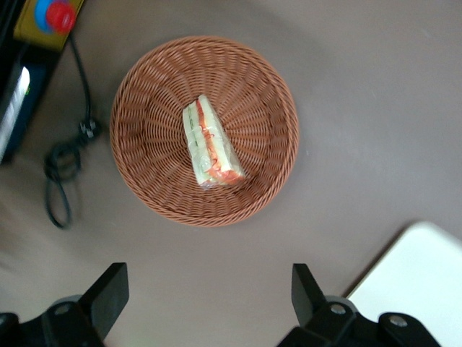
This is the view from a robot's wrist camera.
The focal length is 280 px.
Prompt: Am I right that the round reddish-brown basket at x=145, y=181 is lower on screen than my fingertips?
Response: no

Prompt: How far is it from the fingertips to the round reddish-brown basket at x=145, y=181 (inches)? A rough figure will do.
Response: about 13 in

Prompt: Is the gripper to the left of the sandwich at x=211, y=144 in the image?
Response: no

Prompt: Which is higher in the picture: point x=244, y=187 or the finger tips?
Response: point x=244, y=187

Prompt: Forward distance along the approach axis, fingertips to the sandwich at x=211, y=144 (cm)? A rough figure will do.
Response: about 23 cm

